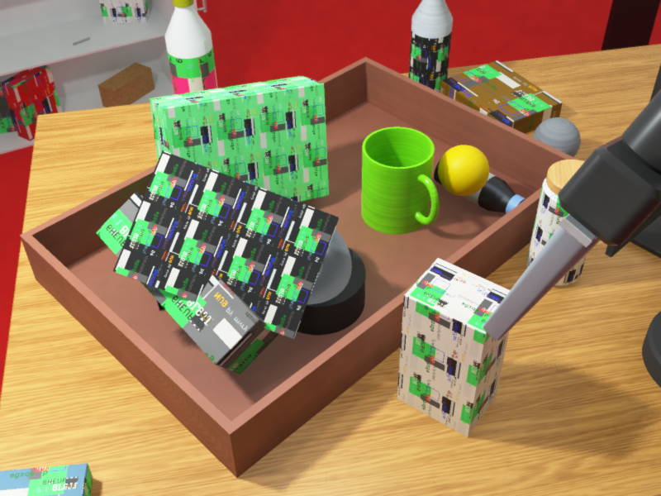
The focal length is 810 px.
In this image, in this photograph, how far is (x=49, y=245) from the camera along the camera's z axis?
99.8 cm

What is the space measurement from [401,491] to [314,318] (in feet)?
0.731

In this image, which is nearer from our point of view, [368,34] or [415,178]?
[415,178]

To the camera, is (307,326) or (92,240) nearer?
(307,326)

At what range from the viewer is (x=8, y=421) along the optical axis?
2.830ft

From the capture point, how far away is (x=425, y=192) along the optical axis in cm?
104.7

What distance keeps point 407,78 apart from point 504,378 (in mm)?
525

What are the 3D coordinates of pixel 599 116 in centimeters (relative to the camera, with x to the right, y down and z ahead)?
(42.5, -20.7, 127.7)

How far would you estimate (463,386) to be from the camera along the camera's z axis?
793 millimetres

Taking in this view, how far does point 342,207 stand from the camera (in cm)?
111.6

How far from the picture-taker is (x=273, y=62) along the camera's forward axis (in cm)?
314.8

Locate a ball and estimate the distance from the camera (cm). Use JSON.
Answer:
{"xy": [559, 135], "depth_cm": 113.7}

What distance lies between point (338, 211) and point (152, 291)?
327mm

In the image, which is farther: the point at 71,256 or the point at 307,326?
the point at 71,256

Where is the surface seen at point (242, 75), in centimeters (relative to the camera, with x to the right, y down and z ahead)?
(-33.5, -65.6, 307.7)

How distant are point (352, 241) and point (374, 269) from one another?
2.37 inches

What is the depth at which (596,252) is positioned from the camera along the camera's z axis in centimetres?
104.5

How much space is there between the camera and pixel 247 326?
835mm
